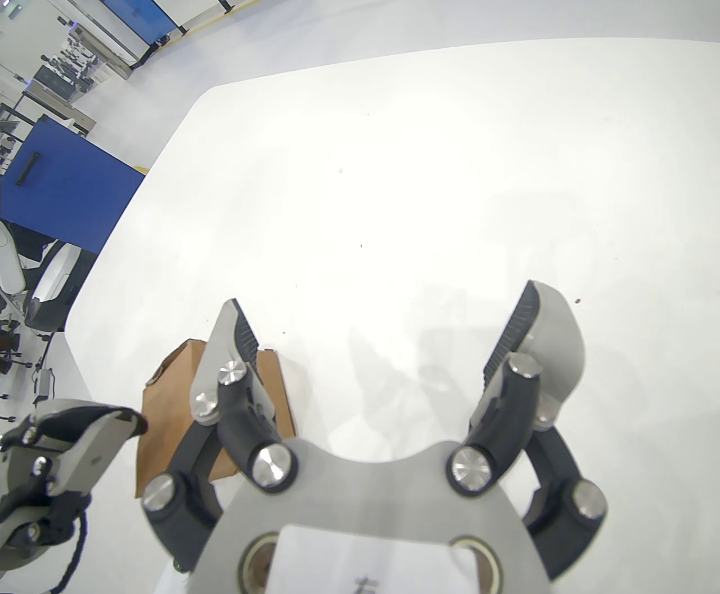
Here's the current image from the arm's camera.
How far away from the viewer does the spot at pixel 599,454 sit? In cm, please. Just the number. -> 14.2
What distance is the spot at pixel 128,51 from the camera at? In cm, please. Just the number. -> 358.2
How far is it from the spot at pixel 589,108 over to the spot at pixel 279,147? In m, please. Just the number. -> 0.347
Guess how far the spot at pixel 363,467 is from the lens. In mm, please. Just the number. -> 59
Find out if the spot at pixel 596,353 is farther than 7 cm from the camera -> Yes
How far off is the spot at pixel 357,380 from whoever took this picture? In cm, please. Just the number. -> 21.2
